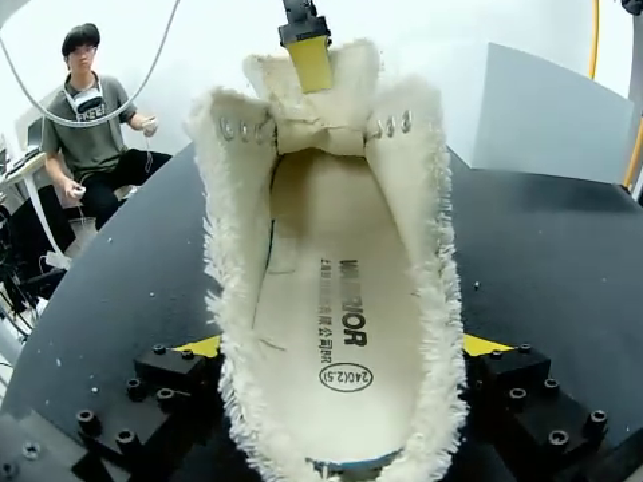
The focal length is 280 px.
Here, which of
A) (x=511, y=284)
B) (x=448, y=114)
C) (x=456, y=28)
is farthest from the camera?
(x=456, y=28)

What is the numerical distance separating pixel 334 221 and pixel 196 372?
98 millimetres

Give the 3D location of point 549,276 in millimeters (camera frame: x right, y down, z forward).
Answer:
(149, 25, 140)

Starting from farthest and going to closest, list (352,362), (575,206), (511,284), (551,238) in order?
(575,206)
(551,238)
(511,284)
(352,362)

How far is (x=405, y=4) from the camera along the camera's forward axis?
0.954 m

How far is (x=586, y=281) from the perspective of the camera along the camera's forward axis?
0.129 meters

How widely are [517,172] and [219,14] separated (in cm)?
155.3

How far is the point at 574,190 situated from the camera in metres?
0.230

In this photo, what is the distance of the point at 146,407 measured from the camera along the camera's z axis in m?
0.056

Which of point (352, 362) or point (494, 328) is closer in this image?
point (352, 362)

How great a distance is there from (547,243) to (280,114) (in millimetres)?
212

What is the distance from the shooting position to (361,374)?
0.302 ft

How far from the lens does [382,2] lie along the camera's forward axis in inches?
37.83

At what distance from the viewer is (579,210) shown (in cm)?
19.8

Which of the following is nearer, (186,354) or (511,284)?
(186,354)

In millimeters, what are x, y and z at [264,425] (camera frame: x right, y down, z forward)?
(-17, 51, 65)

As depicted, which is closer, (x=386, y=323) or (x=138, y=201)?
(x=386, y=323)

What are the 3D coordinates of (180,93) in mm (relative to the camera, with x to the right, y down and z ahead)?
(-840, -844, 1330)

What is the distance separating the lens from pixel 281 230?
0.461ft

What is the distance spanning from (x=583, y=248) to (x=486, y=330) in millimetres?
140

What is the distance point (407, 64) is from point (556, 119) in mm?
322

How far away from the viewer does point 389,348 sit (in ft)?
0.325

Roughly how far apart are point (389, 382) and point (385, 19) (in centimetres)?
145.2
